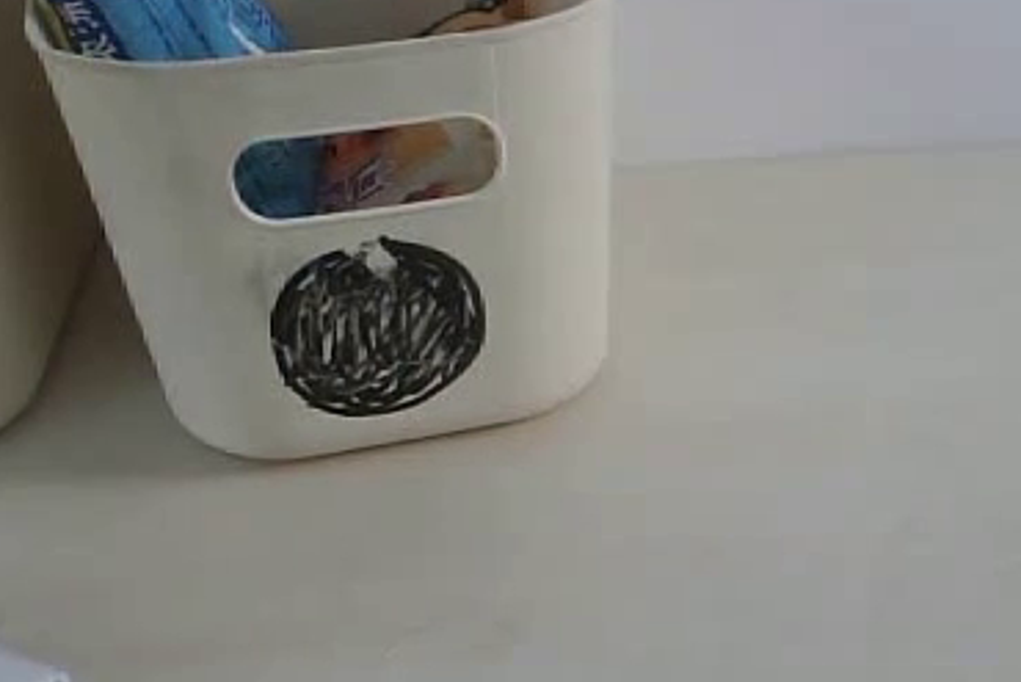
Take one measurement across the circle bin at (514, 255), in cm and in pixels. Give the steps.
Physical size ≈ 15.5 cm
Edge pixels: (90, 177), (608, 145)
Apparent size = √((608 − 90)² + (177 − 145)²) = 519 px
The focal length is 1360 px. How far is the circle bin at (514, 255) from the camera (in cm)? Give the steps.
Distance = focal length × physical size / apparent size = 1360 × 15.5 / 519 = 40.6 cm
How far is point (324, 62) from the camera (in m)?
0.377
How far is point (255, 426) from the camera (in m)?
0.451
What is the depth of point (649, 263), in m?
0.583
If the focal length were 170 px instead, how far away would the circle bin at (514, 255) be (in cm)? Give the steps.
Distance = focal length × physical size / apparent size = 170 × 15.5 / 519 = 5.1 cm
